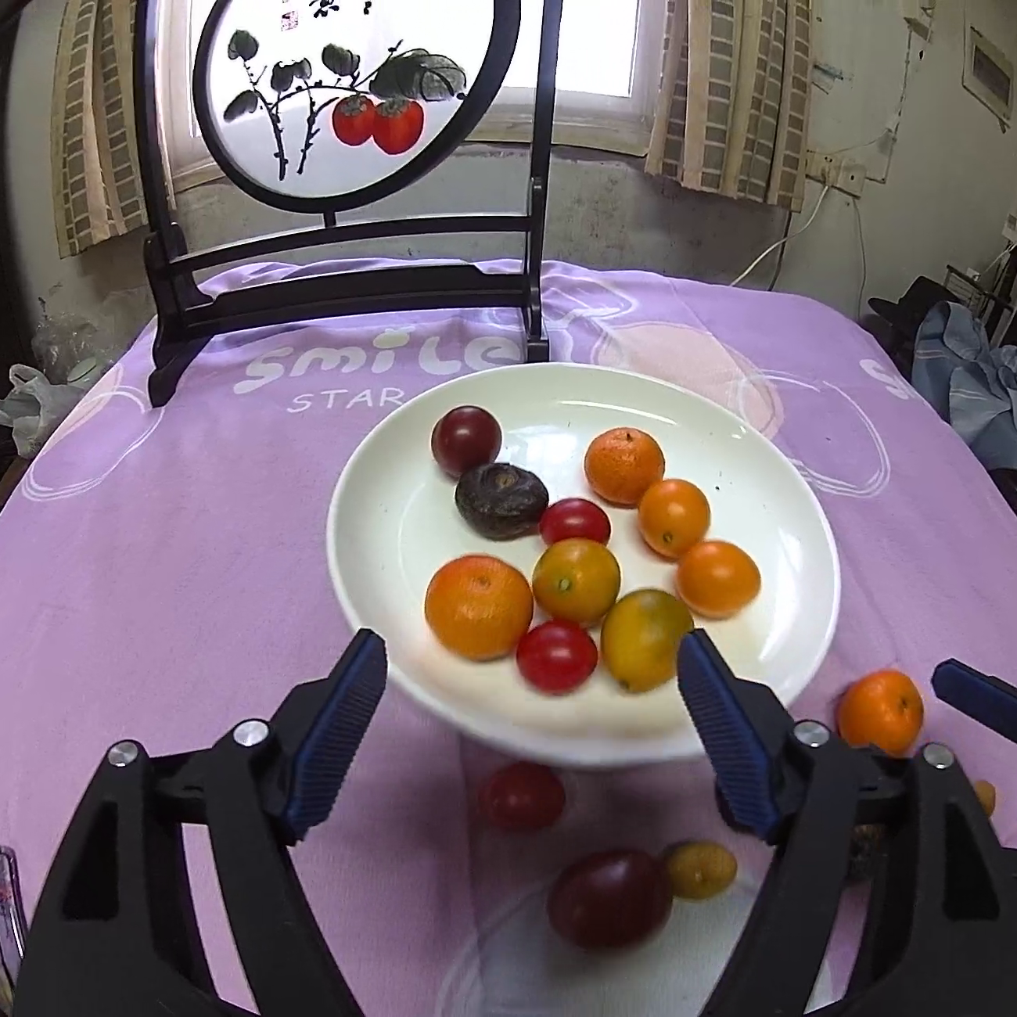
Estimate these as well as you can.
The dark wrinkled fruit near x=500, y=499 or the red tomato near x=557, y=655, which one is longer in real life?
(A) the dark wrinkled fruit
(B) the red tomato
A

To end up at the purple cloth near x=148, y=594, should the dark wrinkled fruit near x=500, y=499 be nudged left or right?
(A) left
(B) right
A

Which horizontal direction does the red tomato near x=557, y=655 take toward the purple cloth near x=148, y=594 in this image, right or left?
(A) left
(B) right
A

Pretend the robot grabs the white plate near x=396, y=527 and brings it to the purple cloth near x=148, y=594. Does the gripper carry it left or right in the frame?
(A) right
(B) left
B

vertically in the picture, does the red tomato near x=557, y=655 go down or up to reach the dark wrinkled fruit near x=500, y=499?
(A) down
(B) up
B

